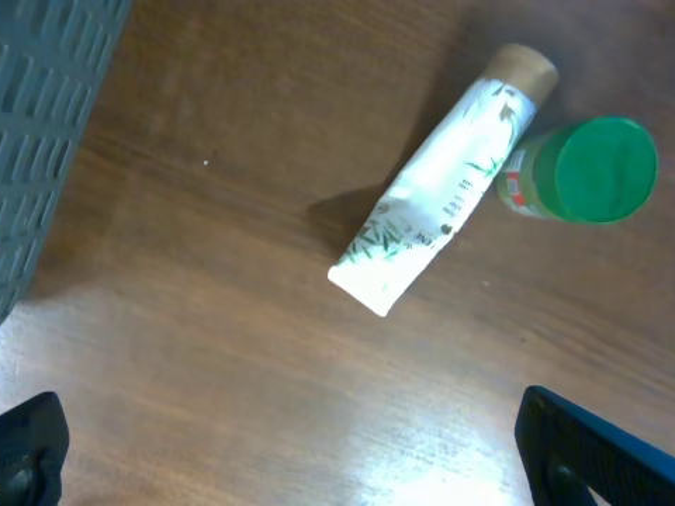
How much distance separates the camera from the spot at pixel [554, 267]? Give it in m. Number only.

0.393

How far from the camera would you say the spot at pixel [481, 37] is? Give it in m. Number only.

0.357

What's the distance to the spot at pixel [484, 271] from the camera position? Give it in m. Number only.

0.386

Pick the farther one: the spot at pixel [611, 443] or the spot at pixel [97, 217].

spot at pixel [97, 217]

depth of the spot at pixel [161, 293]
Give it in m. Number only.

0.355

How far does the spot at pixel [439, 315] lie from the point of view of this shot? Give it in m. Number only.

0.387

